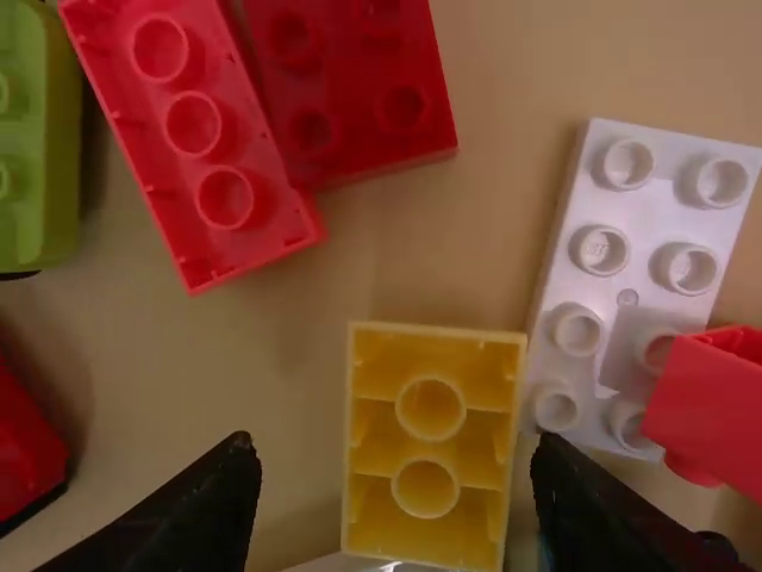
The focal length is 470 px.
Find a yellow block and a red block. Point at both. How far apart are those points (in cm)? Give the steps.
Yellow block: pixel (398, 440), depth: about 8.8 cm
Red block: pixel (162, 62), depth: about 9.8 cm
Gap in the image plane: about 9.2 cm
Depth gap = 9.8 - 8.8 = 1.0 cm
Total distance = sqrt(gap in the image plane^2 + depth gap^2) = sqrt(9.2^2 + 1.0^2) = 9.3 cm
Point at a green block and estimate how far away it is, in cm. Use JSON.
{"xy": [41, 78], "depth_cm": 9.1}
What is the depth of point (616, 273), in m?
0.09
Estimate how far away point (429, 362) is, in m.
0.08
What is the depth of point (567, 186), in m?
0.10
